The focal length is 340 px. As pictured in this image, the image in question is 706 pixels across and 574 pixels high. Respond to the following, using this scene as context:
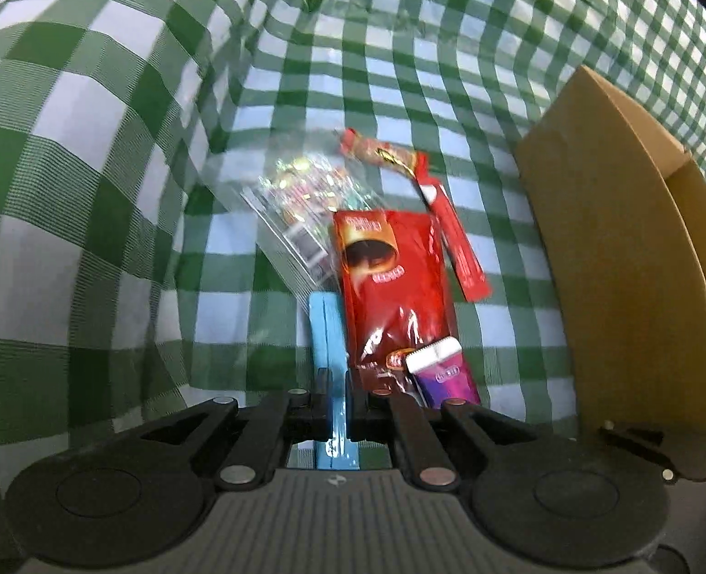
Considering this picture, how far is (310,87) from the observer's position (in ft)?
0.93

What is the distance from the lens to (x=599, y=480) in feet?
0.15

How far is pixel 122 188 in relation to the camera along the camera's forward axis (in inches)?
4.09

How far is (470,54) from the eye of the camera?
363 mm

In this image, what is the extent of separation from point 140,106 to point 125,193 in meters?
0.04

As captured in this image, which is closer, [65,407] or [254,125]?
[65,407]

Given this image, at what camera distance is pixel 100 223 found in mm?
92

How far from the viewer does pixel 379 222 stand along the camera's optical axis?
0.21 meters

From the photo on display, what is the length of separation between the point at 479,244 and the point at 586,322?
111 mm

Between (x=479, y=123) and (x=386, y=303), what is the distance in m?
0.26

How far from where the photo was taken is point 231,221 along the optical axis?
215 millimetres

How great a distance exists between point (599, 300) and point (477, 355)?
0.373 ft

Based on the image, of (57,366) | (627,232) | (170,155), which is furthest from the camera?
(627,232)

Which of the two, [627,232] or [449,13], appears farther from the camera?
[449,13]

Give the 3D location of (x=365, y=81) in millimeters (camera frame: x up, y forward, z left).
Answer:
(215, 309, -15)

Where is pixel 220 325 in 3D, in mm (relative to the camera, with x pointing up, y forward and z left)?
(-22, 186, 77)

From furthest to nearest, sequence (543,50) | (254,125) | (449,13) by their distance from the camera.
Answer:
(543,50), (449,13), (254,125)

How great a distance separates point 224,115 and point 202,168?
61 millimetres

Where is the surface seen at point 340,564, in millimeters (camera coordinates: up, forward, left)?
(-40, 37, 1)

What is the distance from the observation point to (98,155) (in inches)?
3.38

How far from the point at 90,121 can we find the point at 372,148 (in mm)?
210

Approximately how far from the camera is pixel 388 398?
0.10 metres

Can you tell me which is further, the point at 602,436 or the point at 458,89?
the point at 458,89
